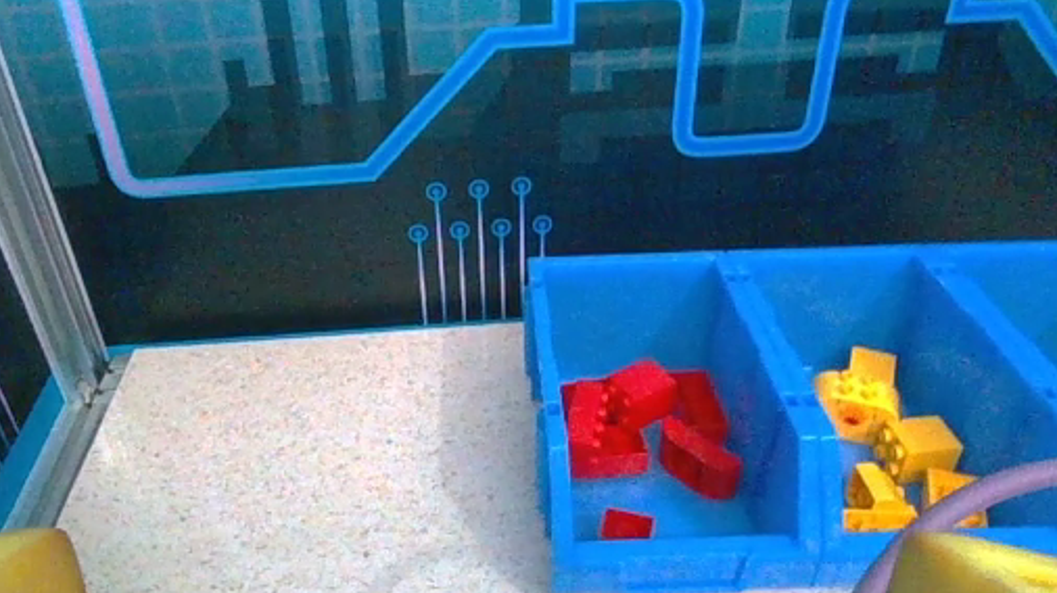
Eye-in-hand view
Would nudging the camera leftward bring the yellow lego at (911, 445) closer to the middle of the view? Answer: no
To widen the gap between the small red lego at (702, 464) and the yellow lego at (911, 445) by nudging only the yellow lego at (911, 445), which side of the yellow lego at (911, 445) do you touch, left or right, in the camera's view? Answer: left
